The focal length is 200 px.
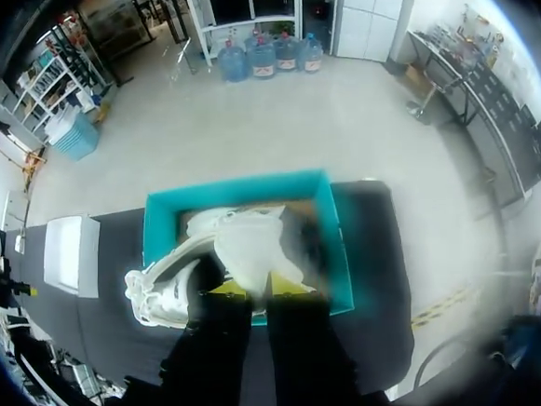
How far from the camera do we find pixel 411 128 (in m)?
1.528

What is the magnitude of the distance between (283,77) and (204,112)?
0.922 m

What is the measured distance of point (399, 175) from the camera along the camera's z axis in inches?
53.54

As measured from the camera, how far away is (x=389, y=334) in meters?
0.383

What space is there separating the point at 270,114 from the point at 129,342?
5.950 feet

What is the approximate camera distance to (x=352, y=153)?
1.448 metres

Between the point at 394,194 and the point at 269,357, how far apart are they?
141.1 cm

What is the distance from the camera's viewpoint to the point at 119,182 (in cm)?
151.7

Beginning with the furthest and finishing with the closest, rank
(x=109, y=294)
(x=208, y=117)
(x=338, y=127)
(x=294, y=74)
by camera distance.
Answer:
1. (x=294, y=74)
2. (x=208, y=117)
3. (x=338, y=127)
4. (x=109, y=294)

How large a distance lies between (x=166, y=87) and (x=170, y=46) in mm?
1780

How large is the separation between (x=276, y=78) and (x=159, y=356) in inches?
91.69

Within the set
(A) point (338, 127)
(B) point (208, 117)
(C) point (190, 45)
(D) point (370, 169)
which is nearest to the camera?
(D) point (370, 169)

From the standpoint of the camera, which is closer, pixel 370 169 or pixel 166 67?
pixel 370 169

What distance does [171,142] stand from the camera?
161.7 cm

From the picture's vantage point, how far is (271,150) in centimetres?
149.5

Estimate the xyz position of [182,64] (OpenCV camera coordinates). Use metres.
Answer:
(-1.281, -2.049, 2.156)

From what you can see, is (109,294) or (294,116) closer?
(109,294)

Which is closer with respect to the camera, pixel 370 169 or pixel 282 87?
pixel 370 169

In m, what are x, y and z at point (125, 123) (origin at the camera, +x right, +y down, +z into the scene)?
(-1.808, -1.003, 1.818)

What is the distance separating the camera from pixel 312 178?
16.17 inches

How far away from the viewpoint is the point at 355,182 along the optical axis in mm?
540

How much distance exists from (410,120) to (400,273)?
6.298 ft

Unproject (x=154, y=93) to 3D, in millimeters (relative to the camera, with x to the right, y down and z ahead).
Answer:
(-1518, -1450, 1964)
